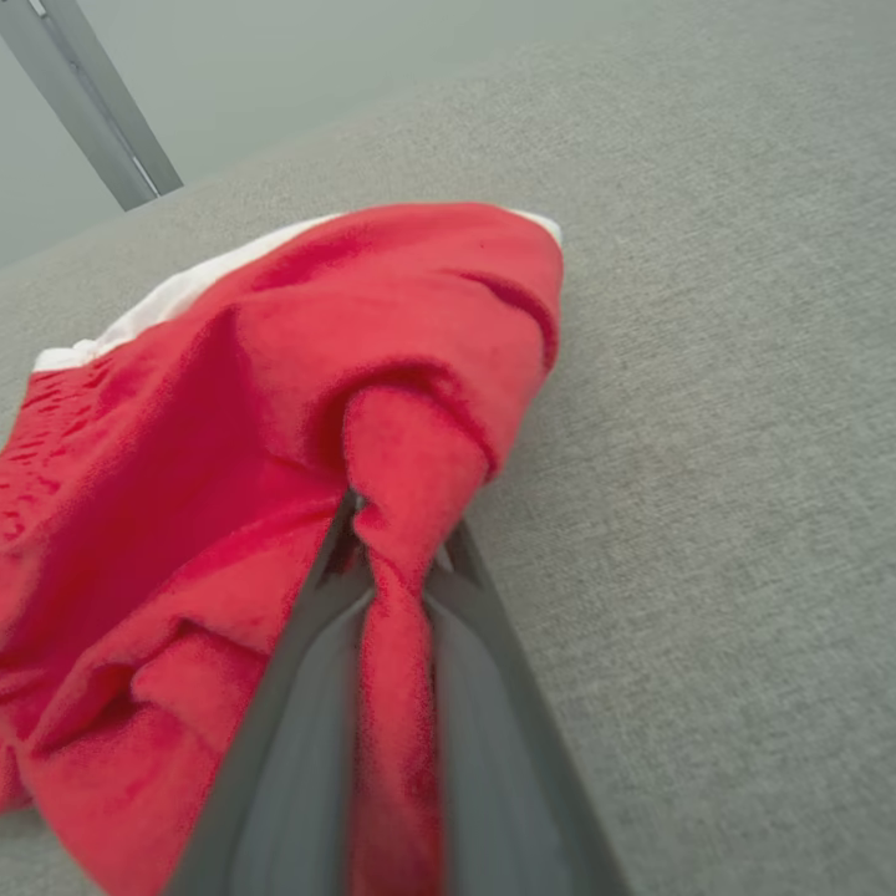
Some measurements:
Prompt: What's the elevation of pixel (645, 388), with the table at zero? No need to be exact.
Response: around 0 cm

